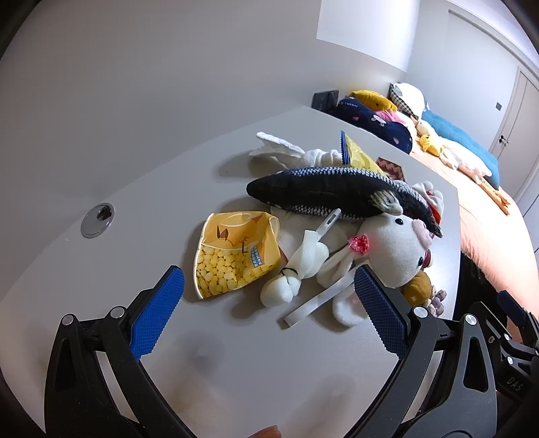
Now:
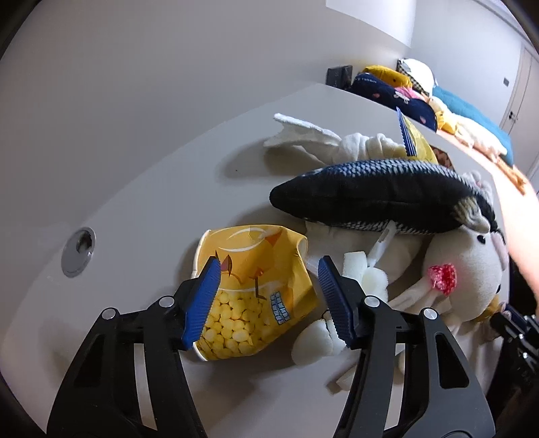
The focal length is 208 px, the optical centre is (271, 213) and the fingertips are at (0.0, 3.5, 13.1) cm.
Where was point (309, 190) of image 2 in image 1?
[270, 183]
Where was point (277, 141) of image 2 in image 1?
[258, 152]
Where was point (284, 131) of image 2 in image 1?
[264, 145]
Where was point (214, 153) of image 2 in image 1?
[211, 158]
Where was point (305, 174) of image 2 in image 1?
[271, 174]
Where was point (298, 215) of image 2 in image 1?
[264, 201]
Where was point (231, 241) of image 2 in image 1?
[229, 220]
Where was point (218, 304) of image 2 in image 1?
[216, 257]
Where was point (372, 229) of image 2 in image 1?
[314, 213]
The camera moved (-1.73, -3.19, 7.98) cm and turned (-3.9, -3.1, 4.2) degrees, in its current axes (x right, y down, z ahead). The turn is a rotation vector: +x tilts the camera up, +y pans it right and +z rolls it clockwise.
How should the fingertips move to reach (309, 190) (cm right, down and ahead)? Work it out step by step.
Same point in image 1: (270, 183)
Lens distortion: small
Without the rotation = (270, 183) rotated by (3.9, 3.1, -4.2) degrees = (279, 168)
Disparity in x = 279 - 309 = -30 px
Pixels from centre = 279 - 271 = 8 px
Depth = (focal length * move right - pixels from centre * move ahead) / disparity = (208 * (-1.73) - 8 * 7.98) / (-30) = (-359.84 - 63.84) / (-30) = -423.68 / (-30) = 14.1 cm
Right of the camera = (x - centre x) * depth / focal length = (309 - 271) * 14.1 / 208 = 2.6 cm
Down from the camera = (y - centre y) * depth / focal length = (190 - 213) * 14.1 / 208 = -1.6 cm
Offset = (right, down, depth) - fingertips = (2.6, -1.6, 14.1) - (0.0, 3.5, 13.1) = (2.6, -5.1, 1.0) cm
Between the fingers? no
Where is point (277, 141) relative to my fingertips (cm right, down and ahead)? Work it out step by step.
Same point in image 1: (258, 152)
Lens distortion: small
Without the rotation = (258, 152) rotated by (3.9, 3.1, -4.2) degrees = (264, 137)
Disparity in x = 264 - 277 = -13 px
Pixels from centre = 264 - 271 = -7 px
Depth = (focal length * move right - pixels from centre * move ahead) / disparity = (208 * (-1.73) - (-7) * 7.98) / (-13) = (-359.84 - (-55.86)) / (-13) = -303.98 / (-13) = 23.4 cm
Right of the camera ≈ 0.7 cm
Down from the camera ≈ -8.5 cm
Offset = (right, down, depth) - fingertips = (0.7, -8.5, 23.4) - (0.0, 3.5, 13.1) = (0.7, -12.0, 10.3) cm
Between the fingers? no
